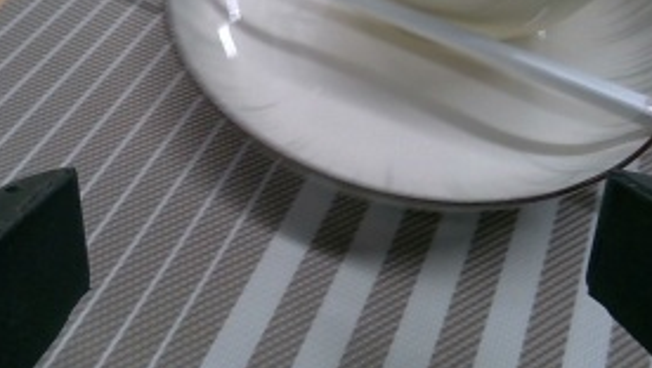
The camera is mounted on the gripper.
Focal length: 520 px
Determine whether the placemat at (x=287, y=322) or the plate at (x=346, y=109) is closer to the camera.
the placemat
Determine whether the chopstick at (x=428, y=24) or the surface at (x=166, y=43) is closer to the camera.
the chopstick at (x=428, y=24)
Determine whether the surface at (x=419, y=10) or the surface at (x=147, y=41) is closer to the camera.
the surface at (x=419, y=10)
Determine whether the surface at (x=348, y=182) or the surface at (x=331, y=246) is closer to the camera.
the surface at (x=348, y=182)
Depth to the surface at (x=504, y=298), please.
6.3 in
